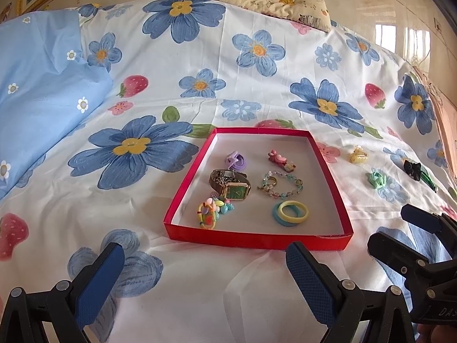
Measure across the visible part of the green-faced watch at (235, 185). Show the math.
Actual size ≈ 5.9 cm
Opposite edges: (209, 180), (250, 189)
Apparent size = √((250 - 209)² + (189 - 180)²) = 42 px
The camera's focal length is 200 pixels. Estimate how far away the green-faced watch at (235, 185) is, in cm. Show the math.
Distance = focal length · actual size / apparent size = 200 · 5.9 / 42 = 28.1 cm
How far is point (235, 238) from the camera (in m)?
0.196
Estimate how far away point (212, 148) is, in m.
0.396
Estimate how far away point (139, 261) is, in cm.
16.7
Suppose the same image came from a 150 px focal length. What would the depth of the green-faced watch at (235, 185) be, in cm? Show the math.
Distance = focal length · actual size / apparent size = 150 · 5.9 / 42 = 21.1 cm
